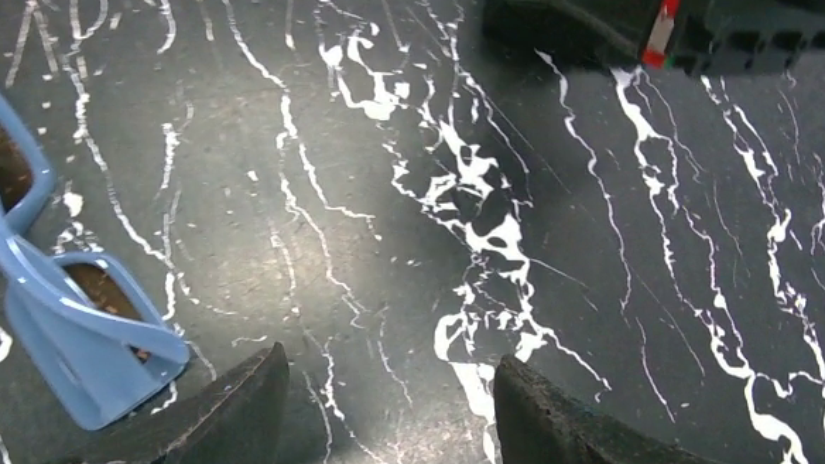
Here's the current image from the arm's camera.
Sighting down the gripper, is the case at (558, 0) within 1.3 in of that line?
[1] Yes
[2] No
[2] No
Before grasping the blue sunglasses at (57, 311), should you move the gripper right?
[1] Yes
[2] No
[2] No
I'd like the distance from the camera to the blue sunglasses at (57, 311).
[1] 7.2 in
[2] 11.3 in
[1] 7.2 in
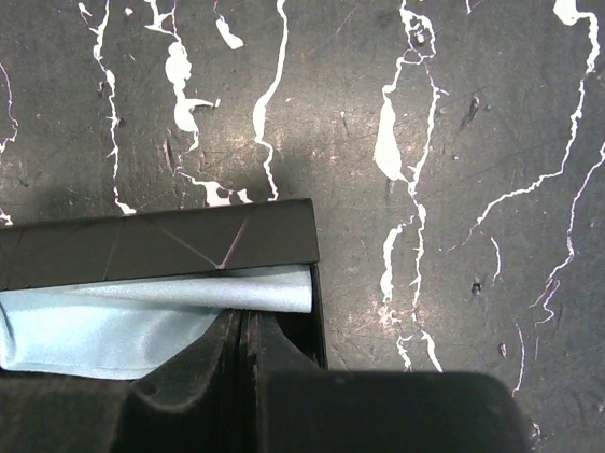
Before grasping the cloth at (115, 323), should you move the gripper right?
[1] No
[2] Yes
[1] No
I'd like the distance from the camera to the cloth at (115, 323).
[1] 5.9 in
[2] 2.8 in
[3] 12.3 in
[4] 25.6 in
[1] 5.9 in
